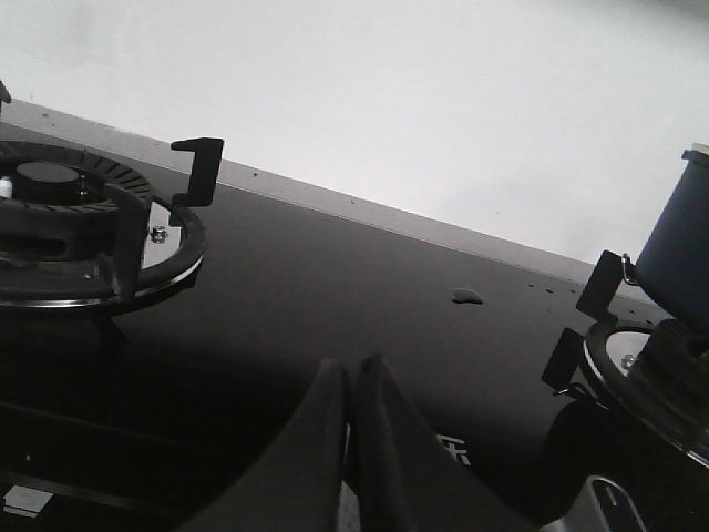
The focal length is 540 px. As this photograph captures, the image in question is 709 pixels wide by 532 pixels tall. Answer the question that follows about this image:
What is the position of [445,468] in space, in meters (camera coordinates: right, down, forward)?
(0.012, 0.031, 0.075)

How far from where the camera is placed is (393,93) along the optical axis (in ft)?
1.76

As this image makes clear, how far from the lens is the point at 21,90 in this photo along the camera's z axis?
538 mm

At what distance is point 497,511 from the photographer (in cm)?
6.6

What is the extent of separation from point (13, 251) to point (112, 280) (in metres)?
0.05

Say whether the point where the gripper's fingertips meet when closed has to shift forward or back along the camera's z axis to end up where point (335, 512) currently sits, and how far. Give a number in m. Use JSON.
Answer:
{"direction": "back", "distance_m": 0.051}

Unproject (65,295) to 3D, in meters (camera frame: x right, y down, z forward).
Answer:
(-0.133, 0.024, 0.253)

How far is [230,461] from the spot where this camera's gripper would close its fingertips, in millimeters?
107

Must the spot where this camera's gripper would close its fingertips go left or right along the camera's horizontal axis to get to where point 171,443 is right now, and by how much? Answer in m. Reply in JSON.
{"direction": "left", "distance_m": 0.067}

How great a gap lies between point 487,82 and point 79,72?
39.5cm

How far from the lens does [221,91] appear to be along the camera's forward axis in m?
0.54

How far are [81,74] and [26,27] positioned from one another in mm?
61

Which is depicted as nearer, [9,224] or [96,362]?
[96,362]

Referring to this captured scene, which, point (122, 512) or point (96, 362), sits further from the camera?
point (96, 362)

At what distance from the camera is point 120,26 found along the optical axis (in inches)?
20.25

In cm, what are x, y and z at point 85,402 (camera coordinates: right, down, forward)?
(-10.2, 6.0, 20.8)

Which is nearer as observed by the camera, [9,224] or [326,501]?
[326,501]

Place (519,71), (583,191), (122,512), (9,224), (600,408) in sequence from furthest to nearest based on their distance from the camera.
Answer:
(583,191) → (519,71) → (600,408) → (9,224) → (122,512)

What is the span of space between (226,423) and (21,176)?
17.8 cm

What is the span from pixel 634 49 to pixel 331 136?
0.988 ft

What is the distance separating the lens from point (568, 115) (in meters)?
0.55

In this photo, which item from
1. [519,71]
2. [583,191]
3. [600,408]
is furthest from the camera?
[583,191]

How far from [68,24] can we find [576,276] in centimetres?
54.1

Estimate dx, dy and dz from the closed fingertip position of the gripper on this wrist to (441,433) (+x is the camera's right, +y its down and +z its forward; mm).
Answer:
(40, 53, 133)

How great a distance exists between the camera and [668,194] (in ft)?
1.89

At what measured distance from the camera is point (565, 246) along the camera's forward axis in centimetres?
59.8

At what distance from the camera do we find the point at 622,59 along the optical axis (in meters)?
0.53
